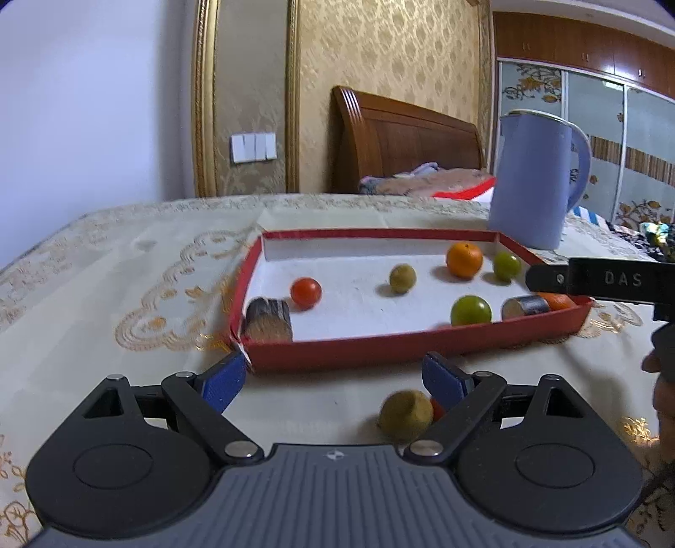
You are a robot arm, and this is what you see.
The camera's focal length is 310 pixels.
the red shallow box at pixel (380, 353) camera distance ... 0.20 metres.
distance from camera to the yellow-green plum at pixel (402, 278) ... 0.29 metres.
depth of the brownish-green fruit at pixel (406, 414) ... 0.15 metres.
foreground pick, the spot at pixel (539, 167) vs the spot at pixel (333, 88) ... The spot at pixel (539, 167).
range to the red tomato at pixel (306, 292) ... 0.27 metres.
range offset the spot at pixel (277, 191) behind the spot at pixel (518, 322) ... 0.88 metres.
